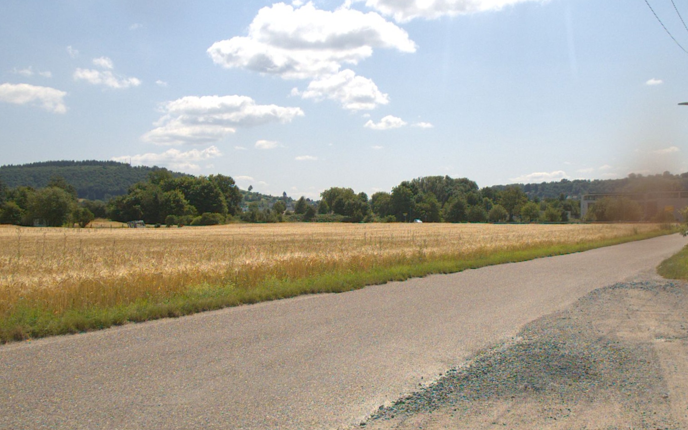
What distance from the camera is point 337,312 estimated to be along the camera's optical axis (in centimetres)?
1127

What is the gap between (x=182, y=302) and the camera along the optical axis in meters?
10.9

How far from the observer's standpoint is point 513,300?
1322cm

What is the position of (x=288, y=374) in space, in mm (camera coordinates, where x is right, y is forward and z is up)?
(-514, 6862, -1410)

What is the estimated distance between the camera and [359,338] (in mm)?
9073

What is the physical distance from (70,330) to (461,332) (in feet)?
16.2

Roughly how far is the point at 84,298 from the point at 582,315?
7.54 meters

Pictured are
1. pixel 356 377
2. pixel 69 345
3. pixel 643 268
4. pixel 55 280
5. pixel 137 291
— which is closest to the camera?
pixel 356 377

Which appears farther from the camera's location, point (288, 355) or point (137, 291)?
point (137, 291)

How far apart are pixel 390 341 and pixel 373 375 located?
179cm

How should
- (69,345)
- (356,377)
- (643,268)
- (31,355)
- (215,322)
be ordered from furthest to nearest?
(643,268), (215,322), (69,345), (31,355), (356,377)

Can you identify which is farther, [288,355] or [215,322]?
[215,322]

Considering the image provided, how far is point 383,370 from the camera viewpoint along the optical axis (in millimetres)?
7403

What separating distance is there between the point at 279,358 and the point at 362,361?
855 mm

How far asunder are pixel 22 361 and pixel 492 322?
621cm

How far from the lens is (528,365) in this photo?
7.57m

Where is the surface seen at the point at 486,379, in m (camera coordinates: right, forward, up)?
(1.31, 6.85, -1.45)

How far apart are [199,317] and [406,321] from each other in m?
3.00

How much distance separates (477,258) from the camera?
76.4 ft

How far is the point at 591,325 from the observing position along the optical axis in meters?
10.2

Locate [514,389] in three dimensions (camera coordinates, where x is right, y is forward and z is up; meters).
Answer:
(1.50, 6.53, -1.46)

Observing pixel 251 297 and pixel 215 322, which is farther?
pixel 251 297

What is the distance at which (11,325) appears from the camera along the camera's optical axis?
8494 mm
